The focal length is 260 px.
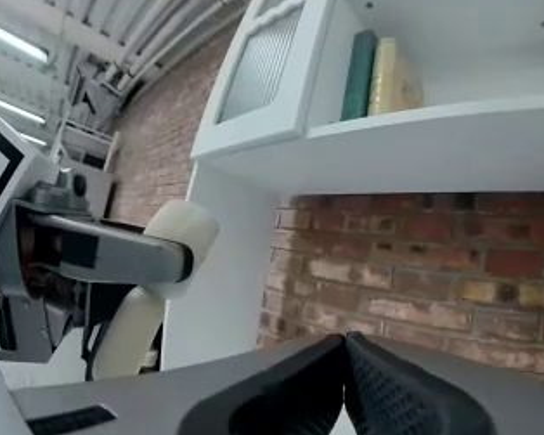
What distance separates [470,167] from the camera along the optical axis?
0.943ft

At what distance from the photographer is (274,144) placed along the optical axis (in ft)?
1.27

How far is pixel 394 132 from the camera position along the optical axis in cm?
26.4

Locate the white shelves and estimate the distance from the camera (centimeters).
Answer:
(531, 130), 17.1 centimeters

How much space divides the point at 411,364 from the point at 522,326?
0.49 m

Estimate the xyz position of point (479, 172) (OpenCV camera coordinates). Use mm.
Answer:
(292, -64, 294)

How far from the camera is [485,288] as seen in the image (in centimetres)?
37.9

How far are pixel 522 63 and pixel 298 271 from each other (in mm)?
740

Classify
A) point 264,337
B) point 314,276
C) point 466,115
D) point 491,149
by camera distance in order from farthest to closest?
point 264,337
point 314,276
point 491,149
point 466,115

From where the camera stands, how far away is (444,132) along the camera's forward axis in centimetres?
23.3

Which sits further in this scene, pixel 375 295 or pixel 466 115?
pixel 375 295

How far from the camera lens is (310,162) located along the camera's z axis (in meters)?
0.42

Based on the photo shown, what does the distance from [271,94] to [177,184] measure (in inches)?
44.98

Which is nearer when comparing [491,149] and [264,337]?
[491,149]

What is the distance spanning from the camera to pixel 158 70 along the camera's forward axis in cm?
248.6

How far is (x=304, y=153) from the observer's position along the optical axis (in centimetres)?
39.4

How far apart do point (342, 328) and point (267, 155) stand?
434 millimetres

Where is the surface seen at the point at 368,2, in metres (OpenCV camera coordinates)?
(0.162, -0.417, 0.389)
